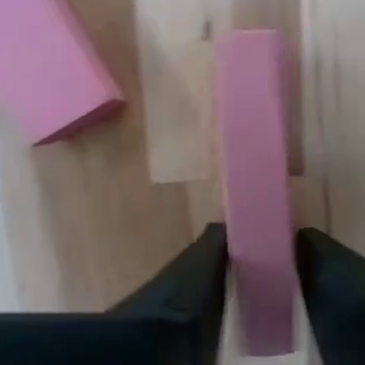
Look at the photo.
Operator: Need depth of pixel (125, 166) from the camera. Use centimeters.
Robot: Pixel (125, 166) sits about 9.8 cm away.
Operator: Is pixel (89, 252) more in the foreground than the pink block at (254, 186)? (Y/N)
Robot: N
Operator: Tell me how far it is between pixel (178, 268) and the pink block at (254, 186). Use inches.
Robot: About 0.9 in, straight-line.
